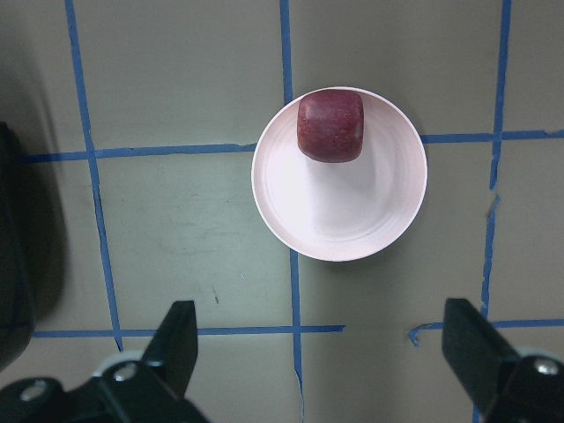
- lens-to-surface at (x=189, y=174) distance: 495mm.
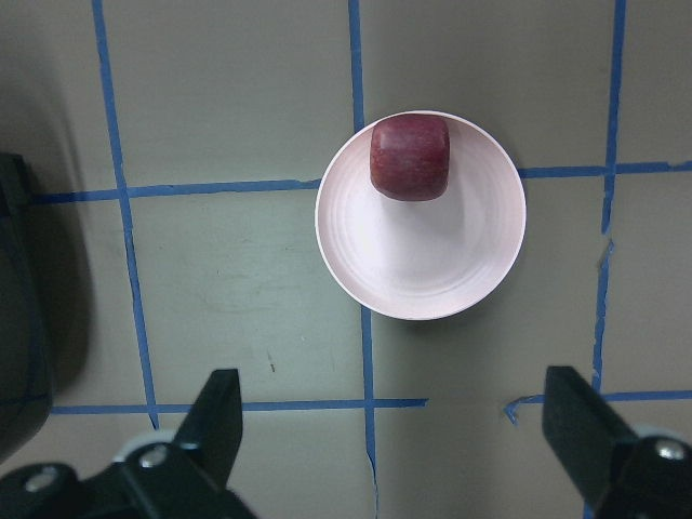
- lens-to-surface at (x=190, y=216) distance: 507mm.
